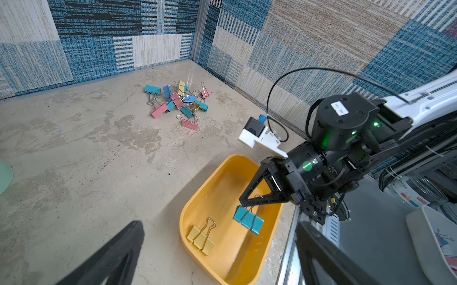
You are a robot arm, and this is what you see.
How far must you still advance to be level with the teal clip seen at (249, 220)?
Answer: 0.128 m
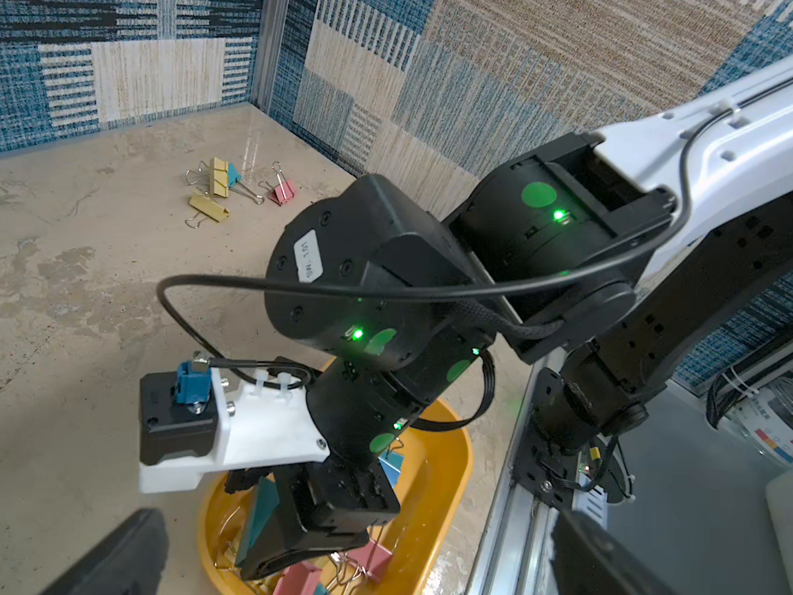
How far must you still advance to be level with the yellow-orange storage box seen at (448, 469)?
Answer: 0.222 m
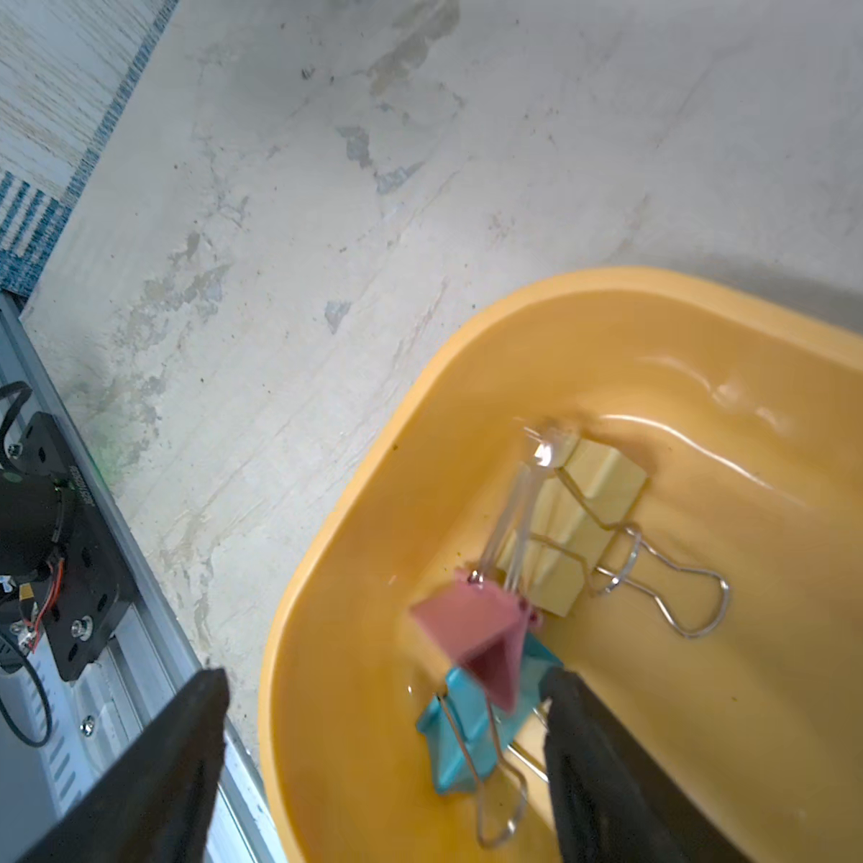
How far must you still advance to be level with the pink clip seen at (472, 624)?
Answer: 0.045 m
